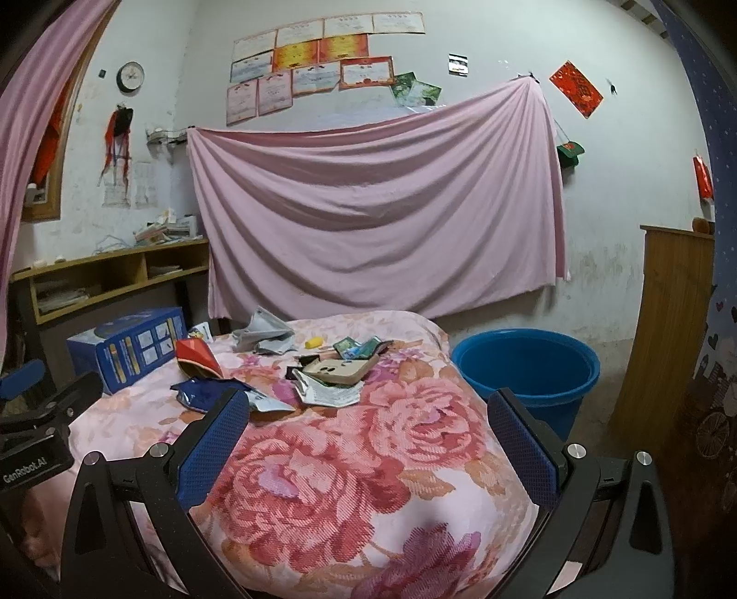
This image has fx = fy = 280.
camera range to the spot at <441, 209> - 1.180 meters
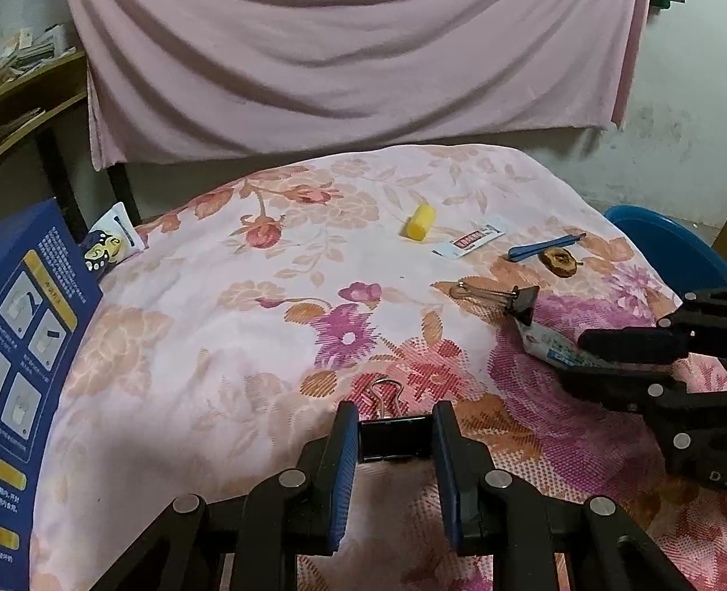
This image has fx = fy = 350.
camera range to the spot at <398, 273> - 0.192 meters
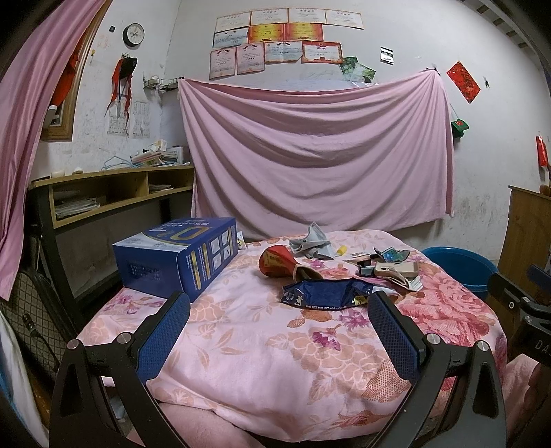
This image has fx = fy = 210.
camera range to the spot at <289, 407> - 0.120 meters
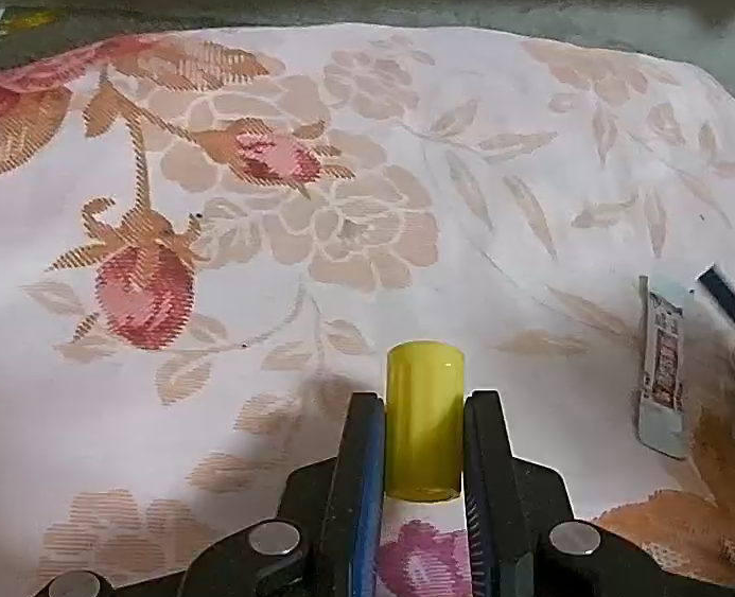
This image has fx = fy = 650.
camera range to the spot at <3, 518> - 0.101 meters
